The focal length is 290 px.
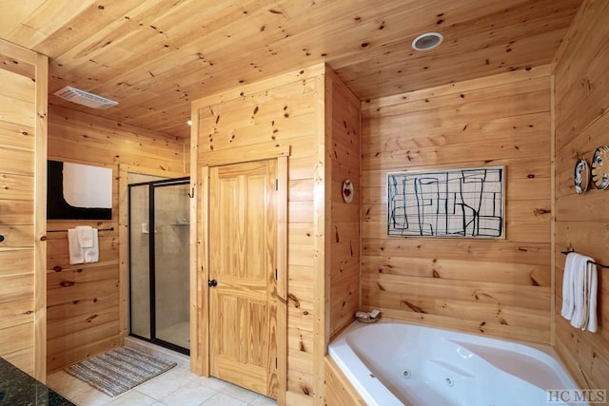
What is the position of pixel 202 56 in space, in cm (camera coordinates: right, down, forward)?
(-72, -103, 203)

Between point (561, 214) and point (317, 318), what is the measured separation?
1.82 m

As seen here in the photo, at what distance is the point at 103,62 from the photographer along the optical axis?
2096 mm

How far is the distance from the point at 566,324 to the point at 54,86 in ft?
14.0

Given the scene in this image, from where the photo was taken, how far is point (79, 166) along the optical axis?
116 inches

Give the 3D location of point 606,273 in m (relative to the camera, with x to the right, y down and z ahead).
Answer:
(1.42, 0.33, 1.36)

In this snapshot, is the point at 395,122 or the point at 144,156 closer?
the point at 395,122

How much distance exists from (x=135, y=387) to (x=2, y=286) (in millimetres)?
1323

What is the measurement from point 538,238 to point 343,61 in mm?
1951

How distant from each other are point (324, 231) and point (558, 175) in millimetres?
1686

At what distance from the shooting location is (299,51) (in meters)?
1.98

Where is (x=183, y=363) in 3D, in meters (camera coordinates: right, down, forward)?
(-1.19, 1.58, 2.85)

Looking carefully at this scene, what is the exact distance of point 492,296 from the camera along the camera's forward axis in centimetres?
229

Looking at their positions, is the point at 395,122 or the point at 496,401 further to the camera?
the point at 395,122

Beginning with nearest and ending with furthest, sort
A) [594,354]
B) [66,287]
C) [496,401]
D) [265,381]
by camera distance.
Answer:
[594,354] < [496,401] < [265,381] < [66,287]

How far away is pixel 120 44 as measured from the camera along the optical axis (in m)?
1.88

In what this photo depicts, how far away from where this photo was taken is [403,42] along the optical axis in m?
1.84

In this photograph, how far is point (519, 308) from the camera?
2.21 meters

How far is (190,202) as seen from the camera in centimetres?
276

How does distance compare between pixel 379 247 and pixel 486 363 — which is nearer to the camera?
pixel 486 363

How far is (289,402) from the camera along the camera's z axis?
2.21 m

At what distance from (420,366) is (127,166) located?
3615 mm

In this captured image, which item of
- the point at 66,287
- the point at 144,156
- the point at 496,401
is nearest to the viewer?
the point at 496,401
